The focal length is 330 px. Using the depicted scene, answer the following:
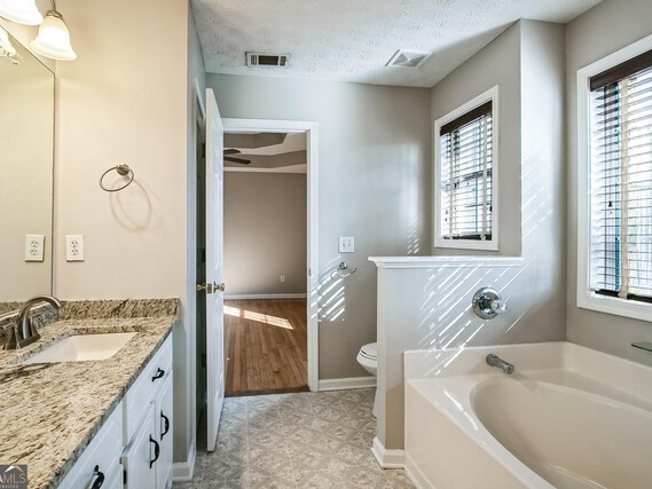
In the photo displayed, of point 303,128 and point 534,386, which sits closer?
point 534,386

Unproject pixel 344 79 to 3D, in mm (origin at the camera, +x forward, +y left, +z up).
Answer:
(2663, -145, 1331)

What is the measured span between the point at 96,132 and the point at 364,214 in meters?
1.87

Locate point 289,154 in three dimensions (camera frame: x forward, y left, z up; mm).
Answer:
(6041, 678, 1660)

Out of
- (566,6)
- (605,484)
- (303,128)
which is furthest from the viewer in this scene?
(303,128)

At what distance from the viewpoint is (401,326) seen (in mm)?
1778

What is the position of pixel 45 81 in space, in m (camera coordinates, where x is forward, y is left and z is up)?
(1.47, 1.27, 0.73)

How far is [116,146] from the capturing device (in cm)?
159

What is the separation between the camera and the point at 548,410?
165 cm

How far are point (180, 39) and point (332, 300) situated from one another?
6.48 ft

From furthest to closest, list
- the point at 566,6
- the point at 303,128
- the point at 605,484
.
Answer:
the point at 303,128
the point at 566,6
the point at 605,484

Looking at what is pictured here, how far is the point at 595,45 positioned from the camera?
181 cm

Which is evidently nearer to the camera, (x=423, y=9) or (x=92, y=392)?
(x=92, y=392)

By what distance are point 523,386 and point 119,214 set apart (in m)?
2.21

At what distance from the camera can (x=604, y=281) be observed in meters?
1.79

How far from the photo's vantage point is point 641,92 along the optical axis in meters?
1.62

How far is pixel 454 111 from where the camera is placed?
253 centimetres

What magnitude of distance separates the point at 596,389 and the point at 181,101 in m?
2.52

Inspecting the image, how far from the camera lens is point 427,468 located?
1.58m

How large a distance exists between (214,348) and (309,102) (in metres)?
1.97

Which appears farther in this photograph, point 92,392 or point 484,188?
point 484,188

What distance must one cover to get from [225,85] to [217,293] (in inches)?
63.3

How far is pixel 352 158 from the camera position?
2.72 m
